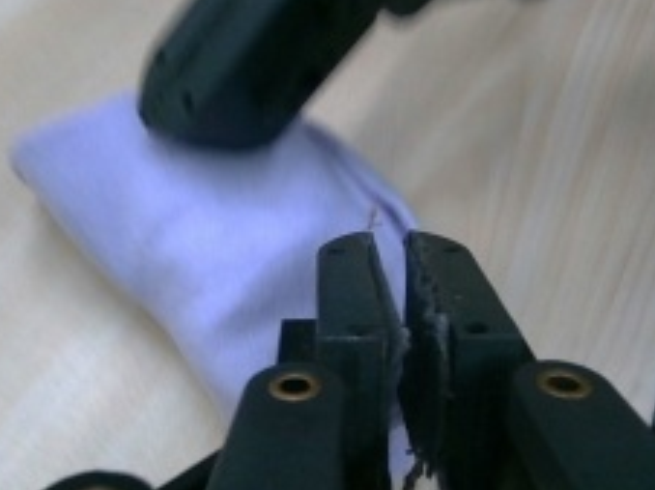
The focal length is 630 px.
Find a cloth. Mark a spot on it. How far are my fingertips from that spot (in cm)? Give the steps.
Where the fingertips would meet: pixel (392, 282), depth ≈ 11.4 cm
Cloth: pixel (204, 233), depth ≈ 10.1 cm
Ahead = object depth - fingertip depth = 10.1 - 11.4 = -1.3 cm
Right of the fingertips ≈ -3.1 cm
Down from the fingertips ≈ -0.9 cm
Total distance = √(ahead² + right² + down²) = √((-1.3)² + (-3.1)² + (-0.9)²) = 3.5 cm
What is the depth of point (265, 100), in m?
0.109
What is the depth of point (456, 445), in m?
0.075
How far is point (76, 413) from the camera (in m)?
0.126
